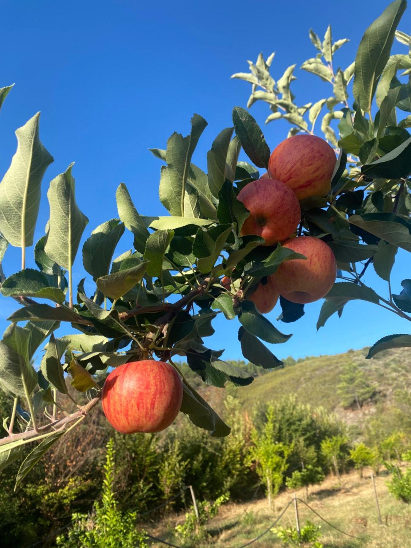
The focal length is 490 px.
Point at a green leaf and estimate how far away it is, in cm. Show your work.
Location: (64, 220)
Opposite edges: (64, 267), (70, 163)
Size in the image = sqrt((70 - 64)**2 + (267 - 163)**2) = 104 px
True size ~ 9.4 cm
Depth = focal length * true size / size in the image = 490 * 9.4 / 104 = 44.3 cm
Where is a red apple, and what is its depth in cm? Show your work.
Location: (142, 396)
Opposite edges: (103, 411), (181, 382)
Size in the image = sqrt((181 - 103)**2 + (411 - 382)**2) = 83 px
True size ~ 7.8 cm
Depth = focal length * true size / size in the image = 490 * 7.8 / 83 = 46.0 cm
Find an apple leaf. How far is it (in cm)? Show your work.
Location: (218, 160)
Opposite edges: (213, 195), (226, 127)
Size in the image = sqrt((226 - 213)**2 + (195 - 127)**2) = 69 px
True size ~ 6.6 cm
Depth = focal length * true size / size in the image = 490 * 6.6 / 69 = 46.9 cm
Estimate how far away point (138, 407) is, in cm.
45.0
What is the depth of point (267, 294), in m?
0.569
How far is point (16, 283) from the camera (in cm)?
41.6
